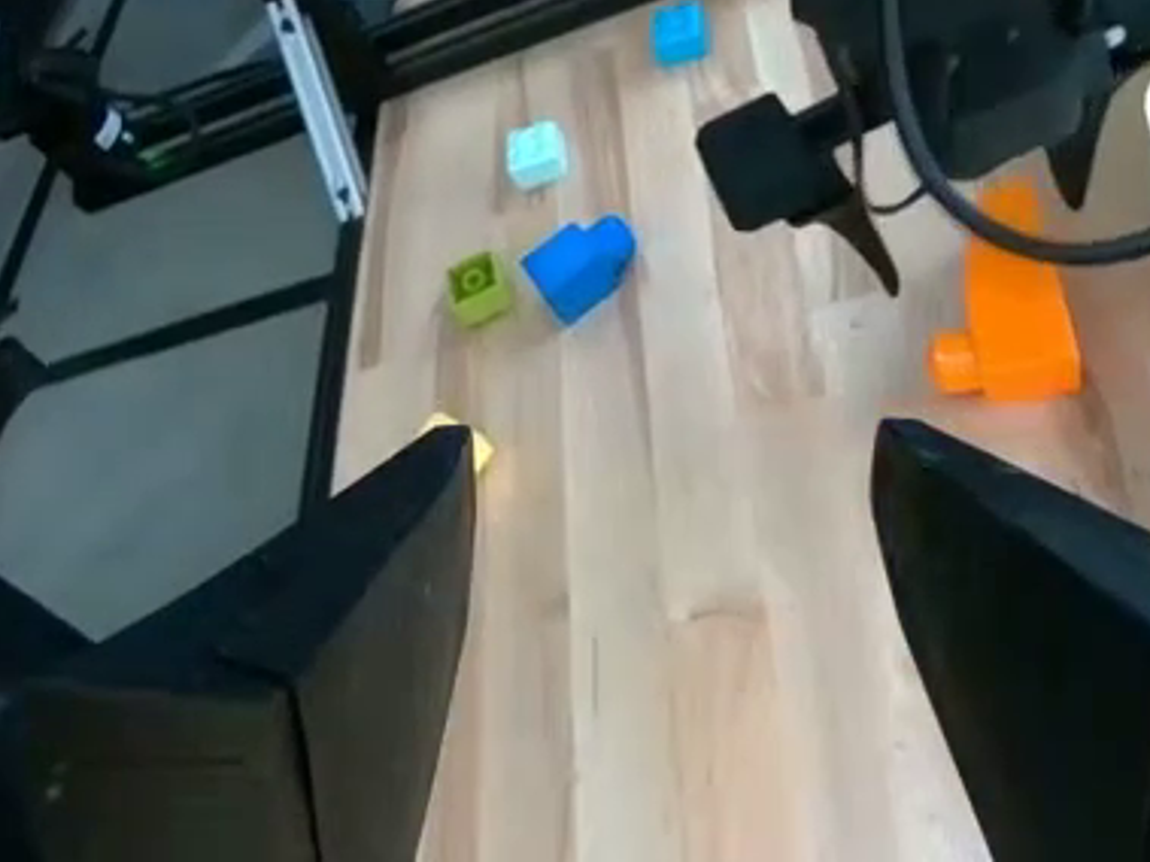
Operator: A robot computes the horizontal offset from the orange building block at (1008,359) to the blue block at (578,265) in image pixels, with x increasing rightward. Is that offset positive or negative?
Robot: Negative
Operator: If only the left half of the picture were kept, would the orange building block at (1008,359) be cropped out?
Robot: Yes
